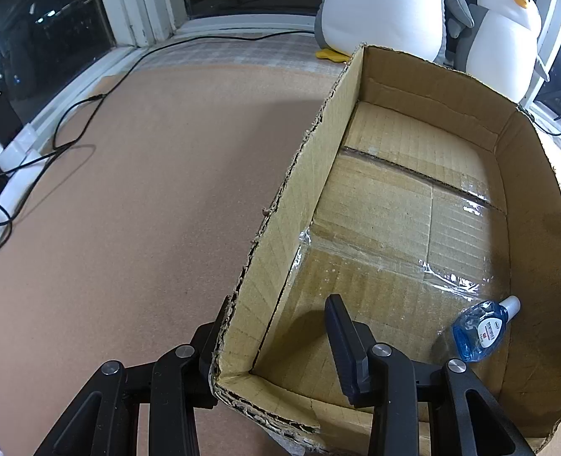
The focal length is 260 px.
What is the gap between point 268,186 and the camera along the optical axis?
0.175m

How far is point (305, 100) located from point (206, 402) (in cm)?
24.5

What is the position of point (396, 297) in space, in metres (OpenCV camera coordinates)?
(0.064, 0.038, 0.129)

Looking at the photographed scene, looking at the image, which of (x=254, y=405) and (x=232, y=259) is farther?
(x=232, y=259)

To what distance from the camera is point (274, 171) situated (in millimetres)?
182

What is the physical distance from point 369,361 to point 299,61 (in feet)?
1.076

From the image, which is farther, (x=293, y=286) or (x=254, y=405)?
(x=293, y=286)

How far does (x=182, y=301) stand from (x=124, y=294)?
0.043 metres

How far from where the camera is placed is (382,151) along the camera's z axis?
181mm

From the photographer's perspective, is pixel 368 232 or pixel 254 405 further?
pixel 368 232

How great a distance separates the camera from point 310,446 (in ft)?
0.170

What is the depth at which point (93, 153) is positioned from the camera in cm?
21.0

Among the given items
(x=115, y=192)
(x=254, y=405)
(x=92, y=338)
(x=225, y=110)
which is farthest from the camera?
(x=225, y=110)

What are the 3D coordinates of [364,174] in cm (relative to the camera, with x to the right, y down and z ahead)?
(5.9, -3.8, 17.3)

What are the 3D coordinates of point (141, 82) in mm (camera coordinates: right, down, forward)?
(-195, -205, 280)

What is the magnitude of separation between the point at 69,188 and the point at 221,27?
39.0 centimetres

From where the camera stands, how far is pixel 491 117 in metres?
0.165

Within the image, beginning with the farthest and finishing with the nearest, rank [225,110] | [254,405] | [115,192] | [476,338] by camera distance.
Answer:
[225,110] → [115,192] → [476,338] → [254,405]

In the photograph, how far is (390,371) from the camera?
0.211ft

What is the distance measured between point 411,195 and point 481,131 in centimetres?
12.6

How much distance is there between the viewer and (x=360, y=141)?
0.186 meters

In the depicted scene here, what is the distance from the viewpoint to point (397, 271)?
0.137 meters

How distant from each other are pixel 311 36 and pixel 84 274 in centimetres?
43.5
